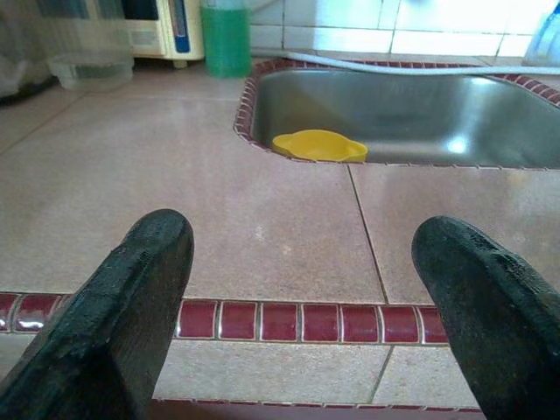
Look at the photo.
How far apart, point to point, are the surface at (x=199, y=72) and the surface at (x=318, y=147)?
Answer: 20.5 cm
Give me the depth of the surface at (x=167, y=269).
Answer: 8.1 cm
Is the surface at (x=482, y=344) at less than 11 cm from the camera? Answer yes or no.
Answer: yes
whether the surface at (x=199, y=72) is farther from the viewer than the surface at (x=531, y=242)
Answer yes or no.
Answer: yes
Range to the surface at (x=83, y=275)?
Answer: 18.6 cm
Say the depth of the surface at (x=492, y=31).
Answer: 60.3 cm
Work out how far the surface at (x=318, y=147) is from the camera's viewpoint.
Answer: 54.7 cm
